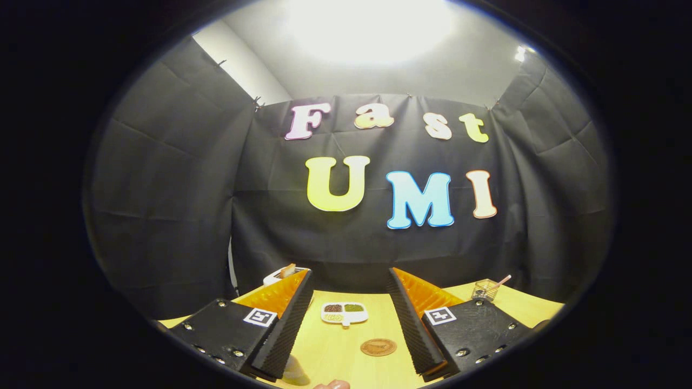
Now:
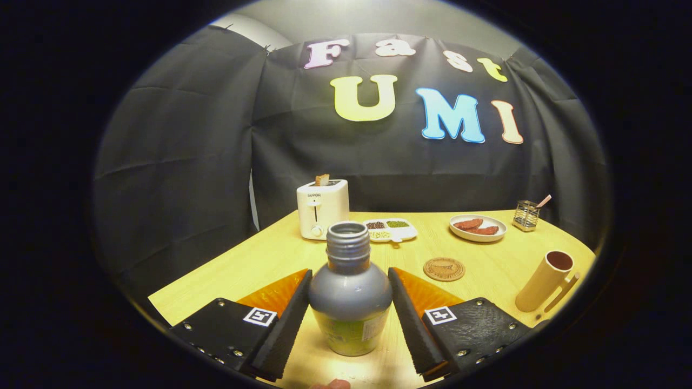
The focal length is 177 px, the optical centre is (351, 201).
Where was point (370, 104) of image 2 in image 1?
[340, 192]
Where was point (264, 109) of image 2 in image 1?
[245, 182]
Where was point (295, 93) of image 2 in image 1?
[274, 170]
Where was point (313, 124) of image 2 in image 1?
[287, 207]
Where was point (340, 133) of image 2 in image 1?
[311, 219]
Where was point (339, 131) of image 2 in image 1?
[310, 217]
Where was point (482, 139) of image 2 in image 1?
[450, 221]
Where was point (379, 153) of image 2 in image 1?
[344, 241]
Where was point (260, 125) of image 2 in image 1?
[240, 197]
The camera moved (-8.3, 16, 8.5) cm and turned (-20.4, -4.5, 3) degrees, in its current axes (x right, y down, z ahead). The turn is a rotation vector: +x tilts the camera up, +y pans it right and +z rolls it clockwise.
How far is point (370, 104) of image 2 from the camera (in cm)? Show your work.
Match in image 1: (340, 192)
Lens distortion: too large to triangulate
Depth by eye ≈ 69.4 cm
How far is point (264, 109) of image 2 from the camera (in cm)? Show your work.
Match in image 1: (245, 182)
Lens distortion: too large to triangulate
Depth by eye ≈ 74.9 cm
